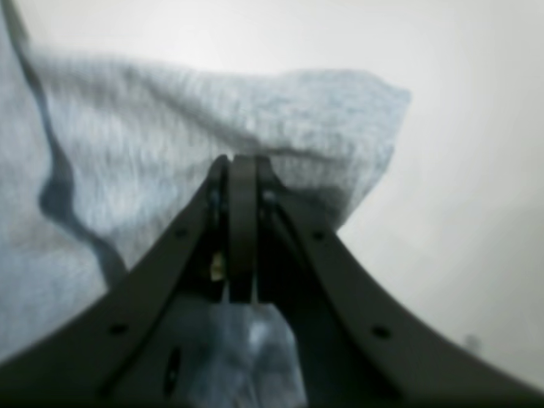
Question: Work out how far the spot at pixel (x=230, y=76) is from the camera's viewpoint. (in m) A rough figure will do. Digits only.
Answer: 0.11

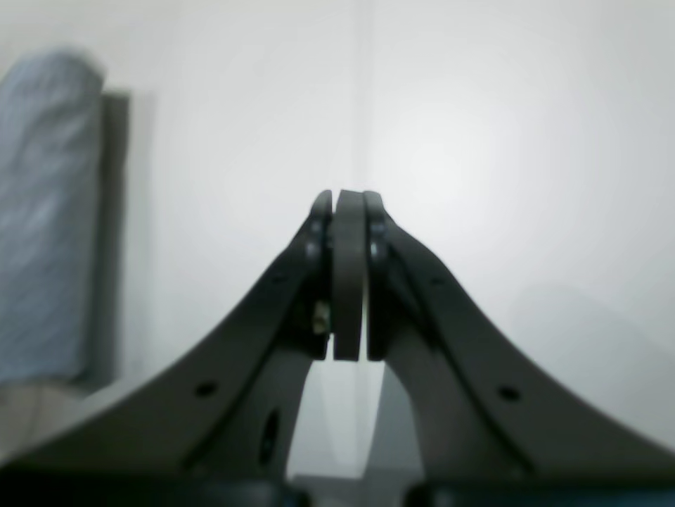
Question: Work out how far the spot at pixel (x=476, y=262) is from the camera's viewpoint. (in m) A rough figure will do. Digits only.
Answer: 0.18

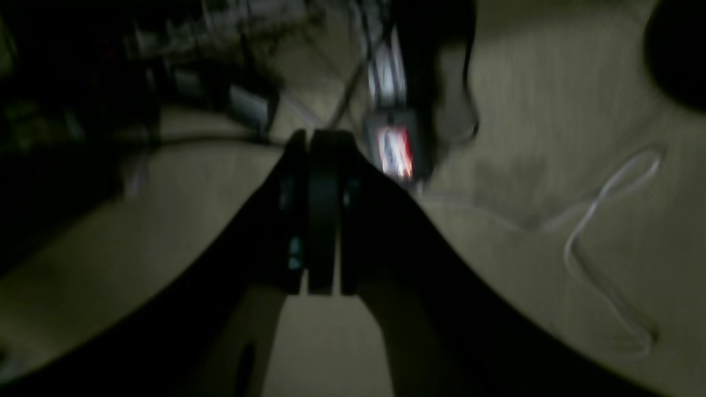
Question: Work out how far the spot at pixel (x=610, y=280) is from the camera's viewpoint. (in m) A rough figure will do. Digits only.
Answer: 0.27

